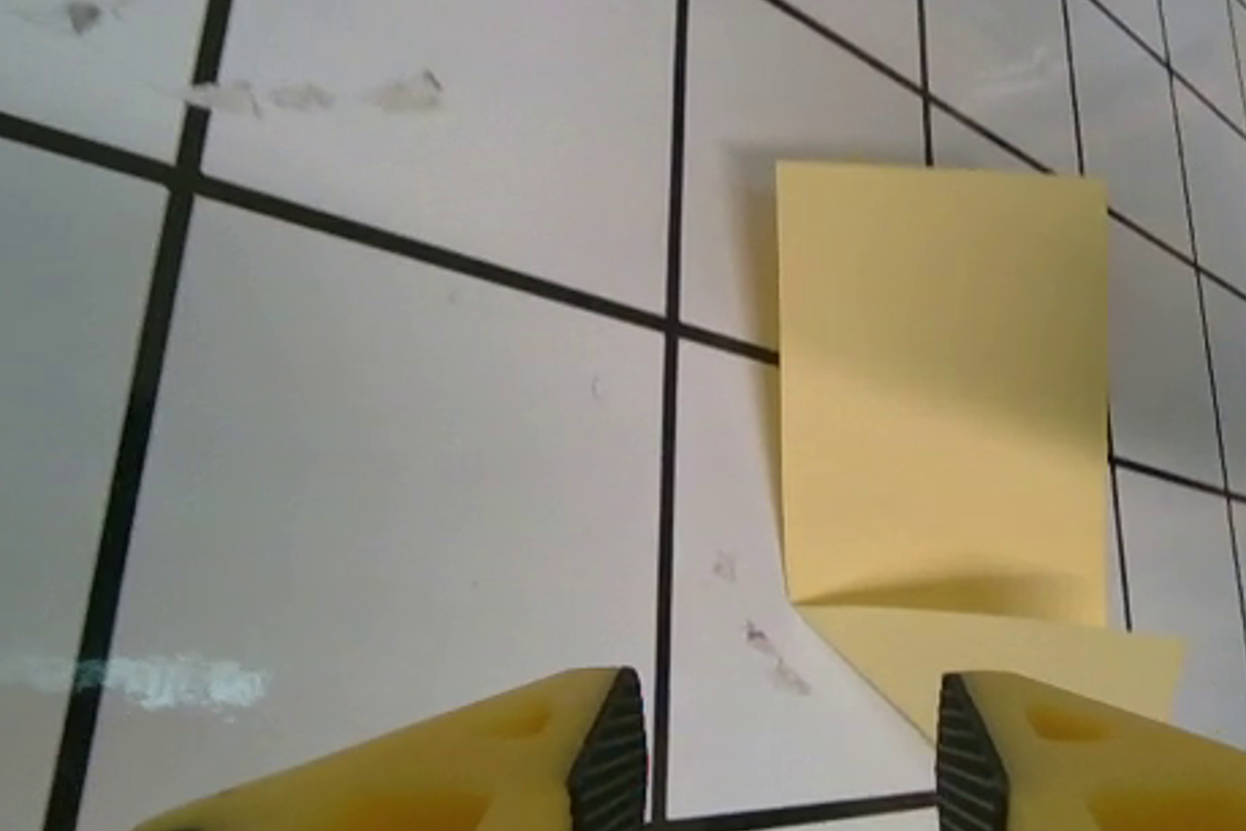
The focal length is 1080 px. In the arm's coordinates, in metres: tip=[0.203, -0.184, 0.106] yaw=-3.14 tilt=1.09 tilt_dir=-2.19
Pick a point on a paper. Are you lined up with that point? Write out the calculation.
Paper: pixel (940, 291)
Going straight down, the gripper lands at: (282, 714)
Offset right in the image ≈ 0.135 m
Offset up in the image ≈ 0.099 m
Image right, in the arm's axes = (cos(yaw), sin(yaw)) = (cos(-3.14), sin(-3.14)) = (-1.000, -0.002)
Image up, in the arm's axes = (-sin(yaw), cos(yaw)) = (0.002, -1.000)
Move = offset right × image right + offset up × image up = 0.135 × (-1.000, -0.002) + 0.099 × (0.002, -1.000) = (-0.135, -0.099) m
Goal = tip + move = (0.203, -0.184) + (-0.135, -0.099) = (0.068, -0.283) m
Length of the move = √((-0.135)² + (-0.099)²) = 0.167 m
Lined up (within 0.02 m)? 0.167 ≥ 0.02, so no
